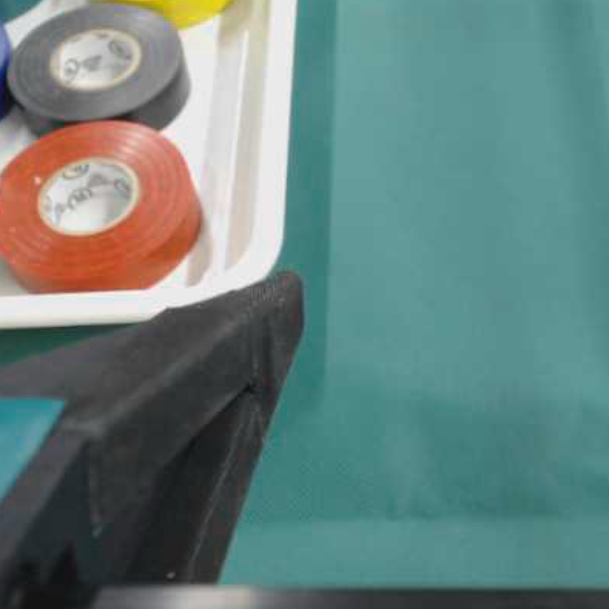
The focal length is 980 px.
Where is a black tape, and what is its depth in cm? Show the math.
Location: (77, 70)
Edges: (8, 73), (185, 64)
Span in the image = √((185 - 8)² + (73 - 64)²) = 177 px
Real span ≈ 7.1 cm
Distance from the camera = focal length · real span / span in the image = 980 · 7.1 / 177 = 39.3 cm
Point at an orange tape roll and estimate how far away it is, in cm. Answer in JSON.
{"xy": [97, 210], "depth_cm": 38.3}
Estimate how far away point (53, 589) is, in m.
0.090
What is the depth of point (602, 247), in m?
0.373
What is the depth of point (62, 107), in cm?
38.8
